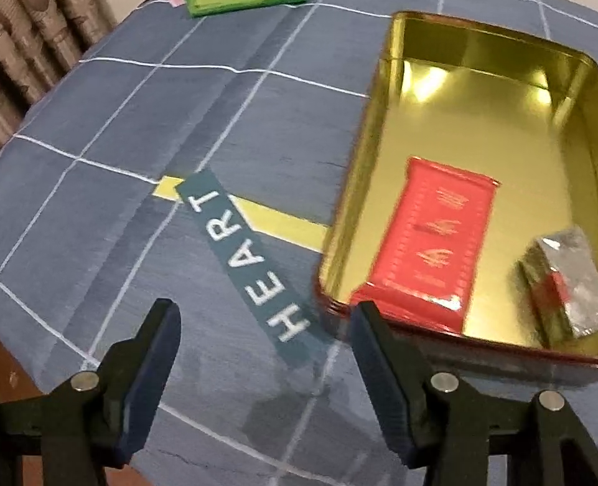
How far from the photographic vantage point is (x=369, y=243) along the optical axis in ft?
0.701

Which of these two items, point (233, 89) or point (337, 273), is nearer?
point (337, 273)

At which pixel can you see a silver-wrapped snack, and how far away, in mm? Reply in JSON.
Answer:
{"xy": [570, 285], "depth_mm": 160}

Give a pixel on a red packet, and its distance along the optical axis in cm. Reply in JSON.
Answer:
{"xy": [427, 248], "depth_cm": 19.4}

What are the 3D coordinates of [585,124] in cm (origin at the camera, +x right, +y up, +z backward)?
(23.3, 8.6, -23.2)

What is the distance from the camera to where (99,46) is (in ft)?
1.221

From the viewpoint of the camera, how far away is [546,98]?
0.253 meters

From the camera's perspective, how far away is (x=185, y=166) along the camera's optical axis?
0.833ft

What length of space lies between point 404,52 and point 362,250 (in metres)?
0.179

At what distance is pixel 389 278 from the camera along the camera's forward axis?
0.189 m

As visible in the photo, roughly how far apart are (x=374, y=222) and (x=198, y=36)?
0.909 ft

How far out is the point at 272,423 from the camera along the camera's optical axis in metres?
0.175

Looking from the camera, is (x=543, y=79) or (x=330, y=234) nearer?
(x=330, y=234)

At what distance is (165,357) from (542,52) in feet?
1.047

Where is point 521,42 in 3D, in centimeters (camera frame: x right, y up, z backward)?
(17.9, 14.8, -23.1)

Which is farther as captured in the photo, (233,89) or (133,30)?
(133,30)

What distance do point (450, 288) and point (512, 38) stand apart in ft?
0.671

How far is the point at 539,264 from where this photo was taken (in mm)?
176

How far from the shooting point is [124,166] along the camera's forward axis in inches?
10.43
